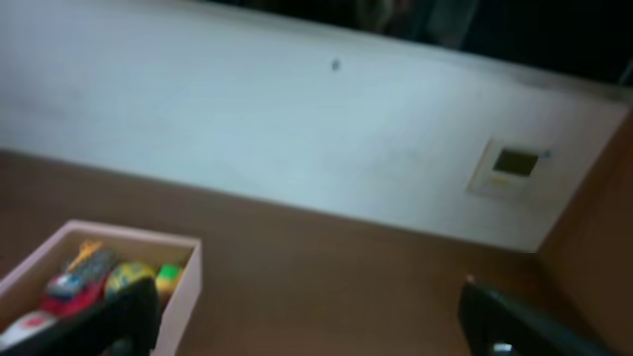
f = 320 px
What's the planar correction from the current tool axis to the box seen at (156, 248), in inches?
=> left: 9.1 in / down: 8.6 in
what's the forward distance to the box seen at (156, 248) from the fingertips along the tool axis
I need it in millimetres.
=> approximately 307 mm
